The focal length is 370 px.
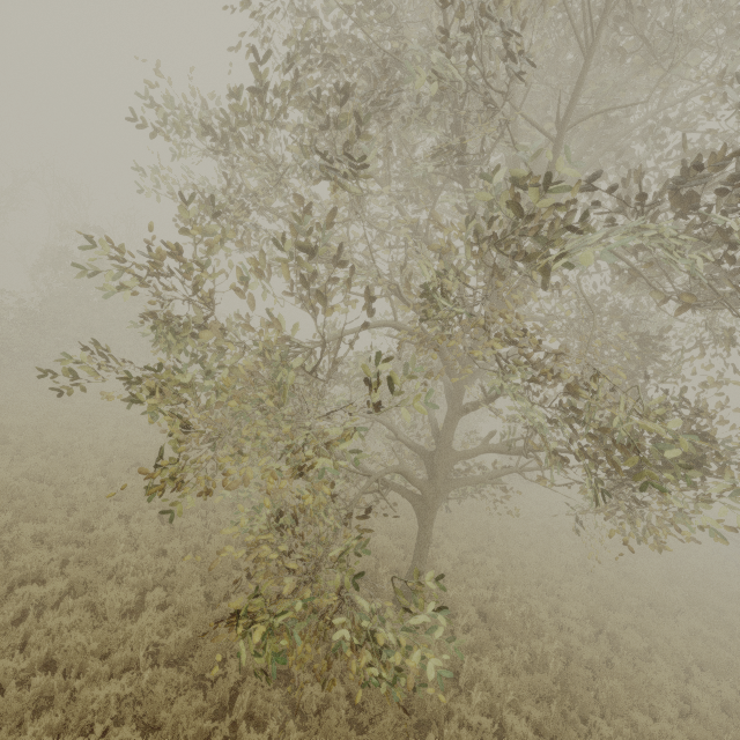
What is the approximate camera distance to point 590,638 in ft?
33.7

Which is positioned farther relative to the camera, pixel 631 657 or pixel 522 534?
pixel 522 534

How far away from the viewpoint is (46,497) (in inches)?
366

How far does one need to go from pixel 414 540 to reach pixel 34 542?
9972mm

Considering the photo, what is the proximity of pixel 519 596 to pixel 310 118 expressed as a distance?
42.6 feet

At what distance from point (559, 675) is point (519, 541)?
680cm

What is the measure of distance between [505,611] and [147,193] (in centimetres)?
1223

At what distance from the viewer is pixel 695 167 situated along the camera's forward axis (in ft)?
10.0

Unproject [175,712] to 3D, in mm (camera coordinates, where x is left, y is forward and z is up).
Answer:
(2865, 5441, -5042)

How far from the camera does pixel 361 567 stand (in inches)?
401

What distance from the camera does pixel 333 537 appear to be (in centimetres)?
602

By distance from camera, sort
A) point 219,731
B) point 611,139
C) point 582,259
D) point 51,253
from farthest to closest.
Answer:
point 51,253 → point 611,139 → point 219,731 → point 582,259

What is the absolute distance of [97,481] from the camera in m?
11.1

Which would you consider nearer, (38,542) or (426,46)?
(426,46)

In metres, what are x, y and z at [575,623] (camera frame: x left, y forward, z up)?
(-5.65, 10.18, -6.98)

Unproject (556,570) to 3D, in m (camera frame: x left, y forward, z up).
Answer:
(-6.28, 12.45, -6.75)

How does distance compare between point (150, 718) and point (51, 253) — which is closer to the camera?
point (150, 718)

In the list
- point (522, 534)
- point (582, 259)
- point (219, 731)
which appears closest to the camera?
point (582, 259)

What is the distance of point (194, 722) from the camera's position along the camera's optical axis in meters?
5.57

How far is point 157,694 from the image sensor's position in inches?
219

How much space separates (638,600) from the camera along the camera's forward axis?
504 inches

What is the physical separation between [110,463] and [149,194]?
10.2m
